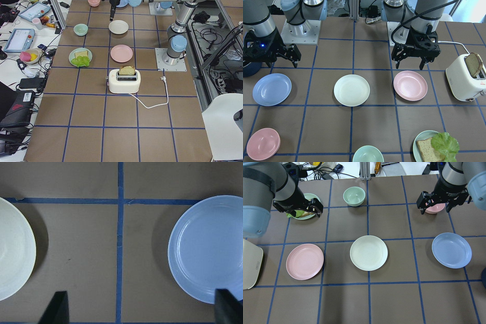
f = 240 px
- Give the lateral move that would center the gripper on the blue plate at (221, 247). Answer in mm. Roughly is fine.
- right: 176 millimeters
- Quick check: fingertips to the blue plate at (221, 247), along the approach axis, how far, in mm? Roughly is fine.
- about 290 millimeters
